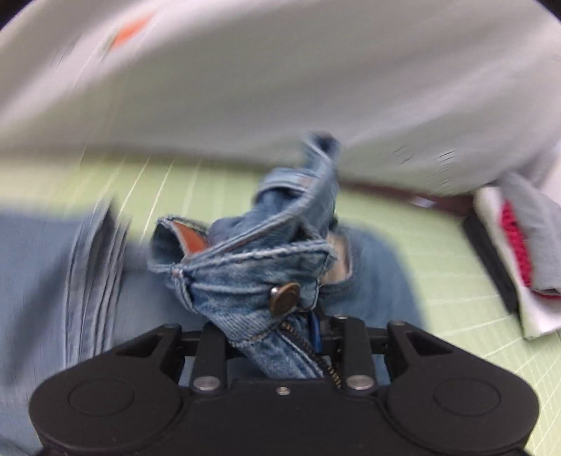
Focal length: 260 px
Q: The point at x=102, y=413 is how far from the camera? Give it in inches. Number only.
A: 1.4
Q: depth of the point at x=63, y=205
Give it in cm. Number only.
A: 23.8
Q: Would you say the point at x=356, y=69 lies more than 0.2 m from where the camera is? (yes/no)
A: yes
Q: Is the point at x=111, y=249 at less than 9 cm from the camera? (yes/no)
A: no
